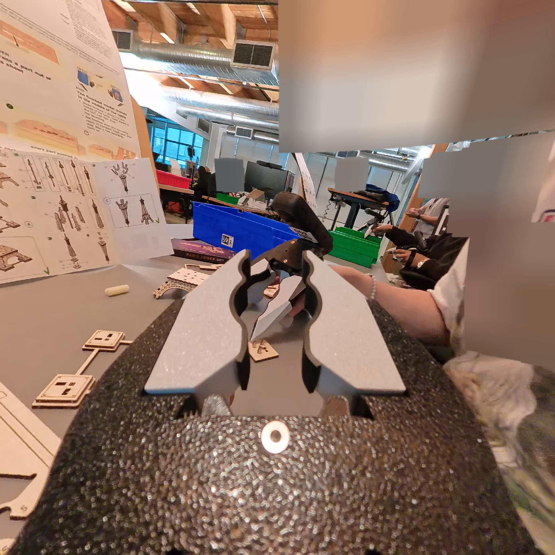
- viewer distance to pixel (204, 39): 4.13 metres
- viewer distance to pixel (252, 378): 0.22 metres
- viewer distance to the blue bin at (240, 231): 0.61 metres
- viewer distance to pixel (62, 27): 0.37 metres
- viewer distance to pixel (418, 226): 2.72 metres
